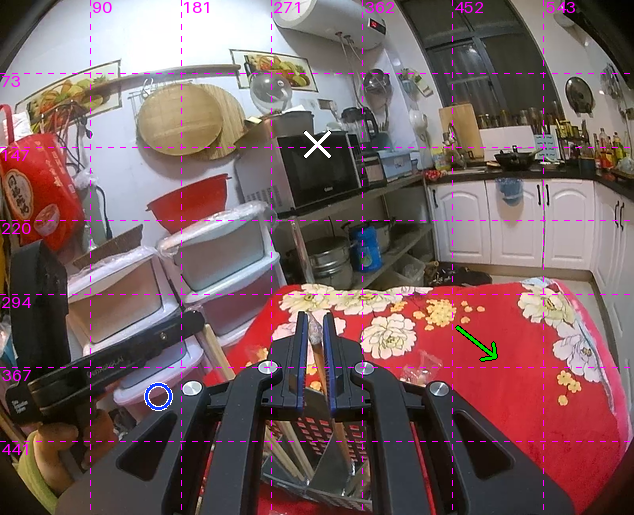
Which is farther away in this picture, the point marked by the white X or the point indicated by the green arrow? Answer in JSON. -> {"value": "point marked by the white X"}
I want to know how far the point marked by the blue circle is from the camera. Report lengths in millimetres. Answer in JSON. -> {"value_mm": 501}
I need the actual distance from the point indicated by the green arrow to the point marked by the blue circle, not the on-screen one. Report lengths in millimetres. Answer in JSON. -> {"value_mm": 790}
